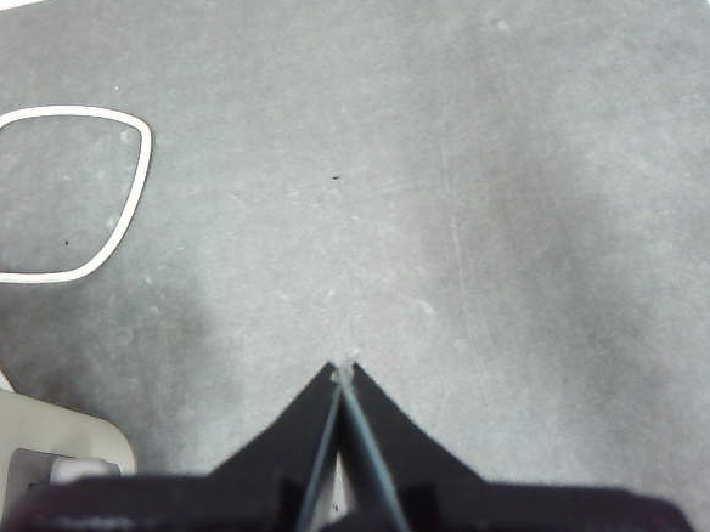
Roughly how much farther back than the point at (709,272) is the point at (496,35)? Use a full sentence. The offset in depth of the point at (496,35) relative to the point at (709,272) is 0.093 metres.
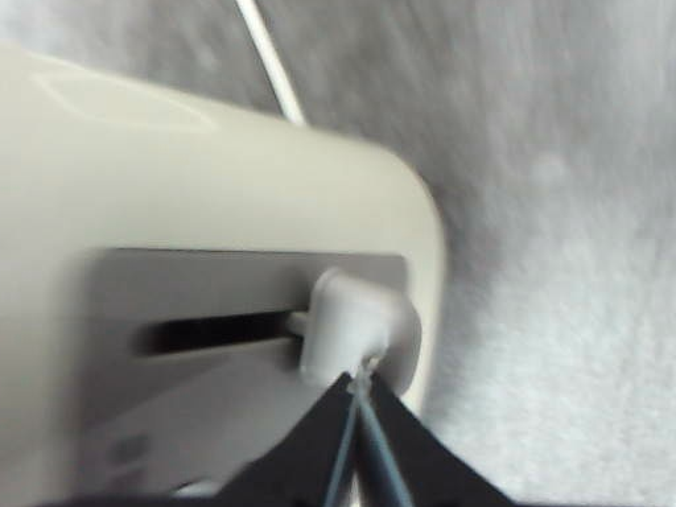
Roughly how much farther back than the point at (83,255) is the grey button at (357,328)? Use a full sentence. The offset in depth of the grey button at (357,328) relative to the point at (83,255) is 0.039 metres.
